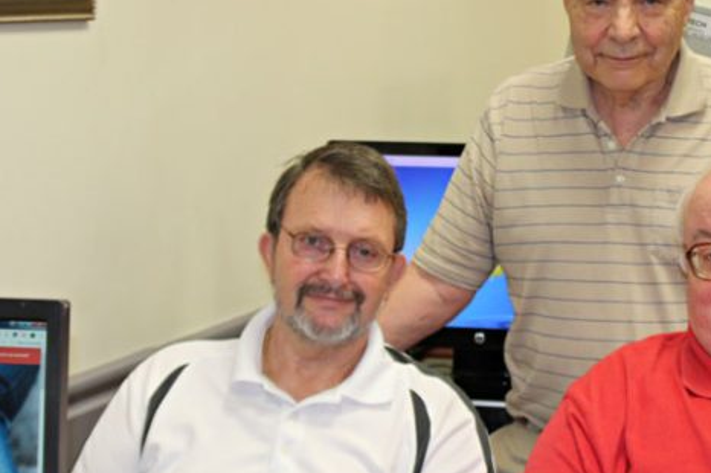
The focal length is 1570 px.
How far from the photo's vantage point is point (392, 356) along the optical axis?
7.64ft

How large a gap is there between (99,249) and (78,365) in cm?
19

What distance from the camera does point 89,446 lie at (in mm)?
2225

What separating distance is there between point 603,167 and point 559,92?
6.5 inches

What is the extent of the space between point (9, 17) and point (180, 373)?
570 mm

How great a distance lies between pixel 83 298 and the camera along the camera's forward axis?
8.34 feet

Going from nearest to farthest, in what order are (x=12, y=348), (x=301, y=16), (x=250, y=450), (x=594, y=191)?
1. (x=12, y=348)
2. (x=250, y=450)
3. (x=594, y=191)
4. (x=301, y=16)

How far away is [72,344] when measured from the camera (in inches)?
99.1

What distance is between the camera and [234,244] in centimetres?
309

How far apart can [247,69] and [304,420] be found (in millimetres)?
1054

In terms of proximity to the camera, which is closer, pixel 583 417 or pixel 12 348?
pixel 12 348

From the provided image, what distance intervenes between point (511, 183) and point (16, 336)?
136cm

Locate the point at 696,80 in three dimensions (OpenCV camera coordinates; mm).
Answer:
(592, -271, 2712)

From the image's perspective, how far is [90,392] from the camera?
8.34 feet

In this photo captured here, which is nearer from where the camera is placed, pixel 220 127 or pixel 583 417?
pixel 583 417

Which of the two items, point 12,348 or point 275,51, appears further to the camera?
point 275,51

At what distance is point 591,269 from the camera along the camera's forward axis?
2708mm

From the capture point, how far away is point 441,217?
289cm

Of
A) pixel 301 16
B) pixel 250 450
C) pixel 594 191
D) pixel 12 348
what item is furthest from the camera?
pixel 301 16

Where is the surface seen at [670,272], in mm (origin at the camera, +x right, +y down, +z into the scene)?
(540, 61, 2686)

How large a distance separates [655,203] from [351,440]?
0.79 metres

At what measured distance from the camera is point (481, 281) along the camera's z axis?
2.89 metres

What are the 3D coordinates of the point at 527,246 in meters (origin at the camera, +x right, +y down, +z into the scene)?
(0.30, 0.02, 2.77)
